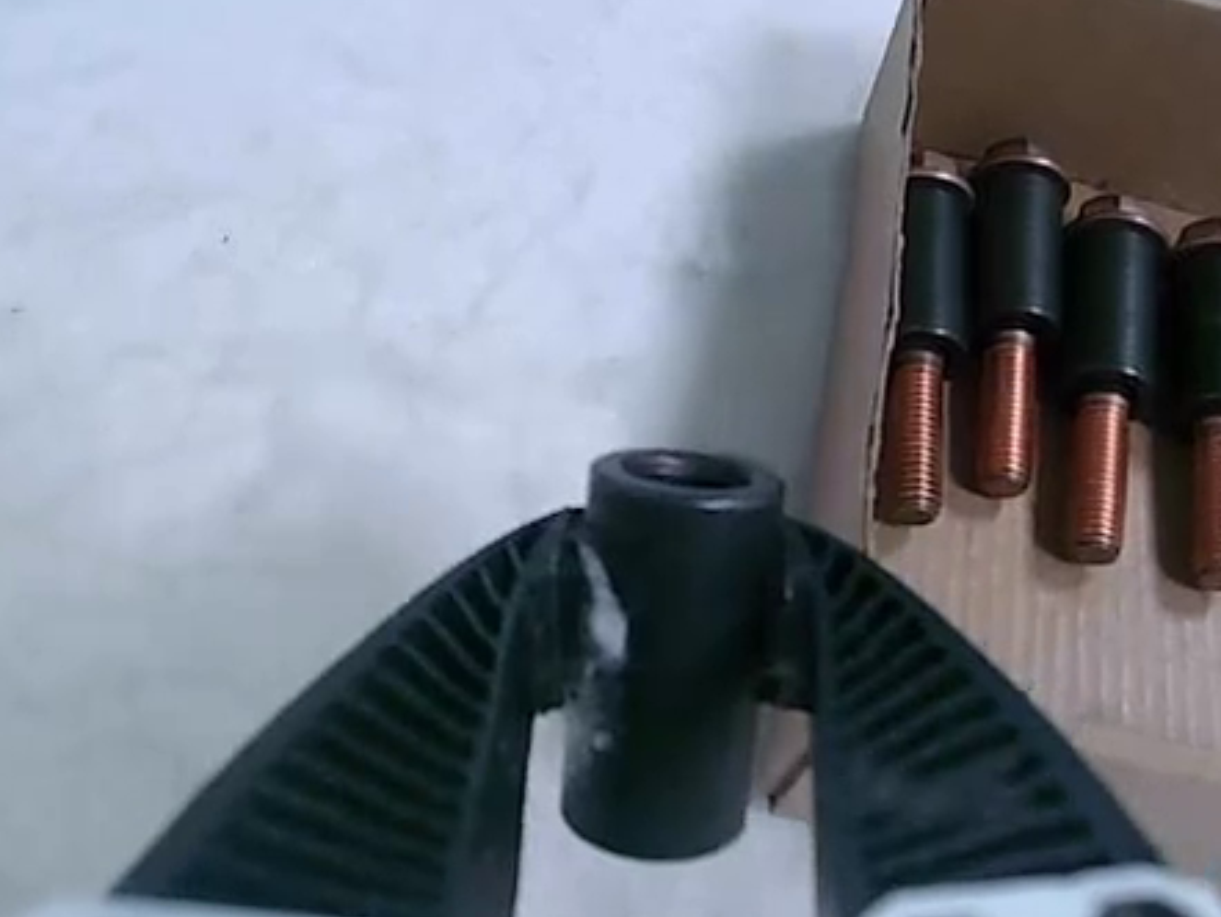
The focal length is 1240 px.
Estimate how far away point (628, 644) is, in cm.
12.4
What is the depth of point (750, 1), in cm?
29.6
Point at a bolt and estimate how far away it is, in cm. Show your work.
Location: (1023, 189)
Edge pixels: (979, 317), (1059, 317)
Span in the image = 1059 - 979 = 80 px
Actual span ≈ 1.5 cm
Distance from the camera = focal length · actual span / span in the image = 1240 · 1.5 / 80 = 23.2 cm
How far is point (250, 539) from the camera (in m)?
0.198
